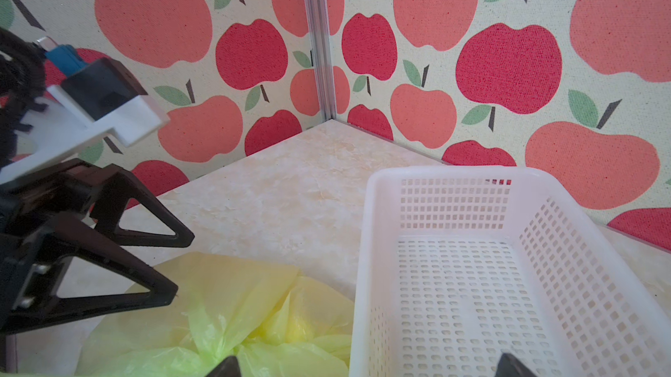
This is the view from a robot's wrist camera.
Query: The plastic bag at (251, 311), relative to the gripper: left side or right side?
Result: left
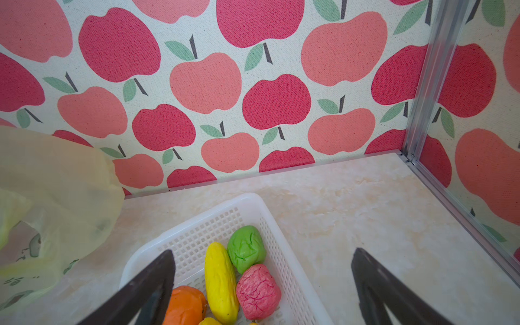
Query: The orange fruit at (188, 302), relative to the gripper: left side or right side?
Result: left
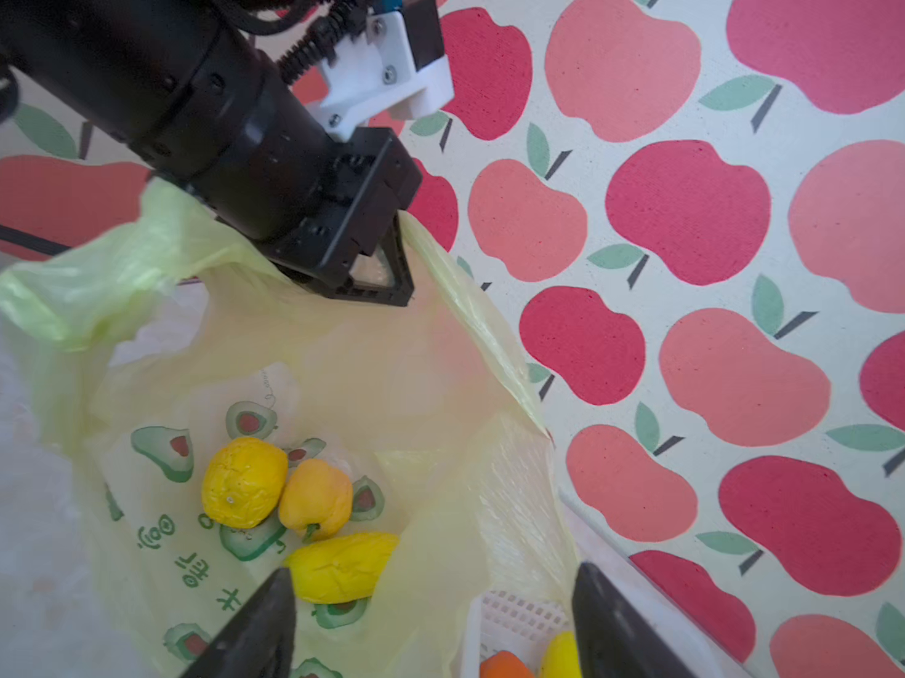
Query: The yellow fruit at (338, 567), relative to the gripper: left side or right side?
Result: left
